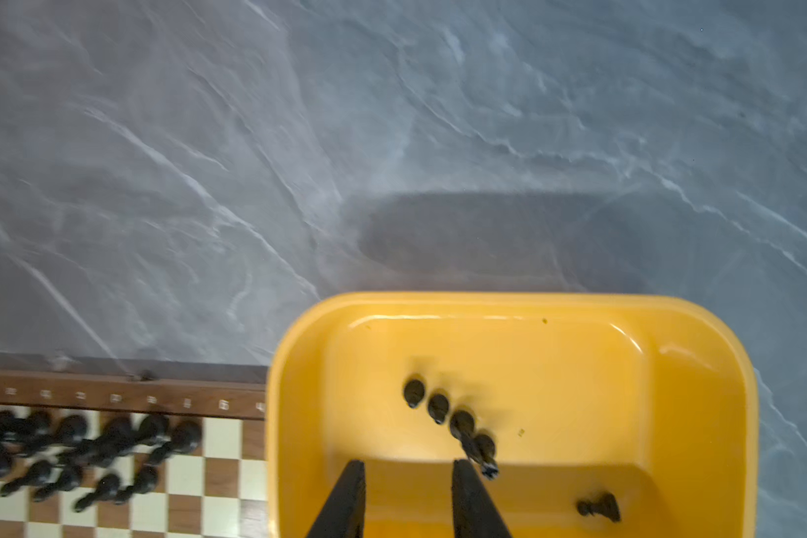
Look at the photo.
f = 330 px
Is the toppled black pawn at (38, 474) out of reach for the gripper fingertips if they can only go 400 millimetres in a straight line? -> no
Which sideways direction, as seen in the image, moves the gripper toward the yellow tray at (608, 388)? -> right
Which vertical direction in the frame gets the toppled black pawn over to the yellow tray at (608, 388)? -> up
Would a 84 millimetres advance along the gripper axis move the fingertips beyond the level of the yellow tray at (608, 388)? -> no
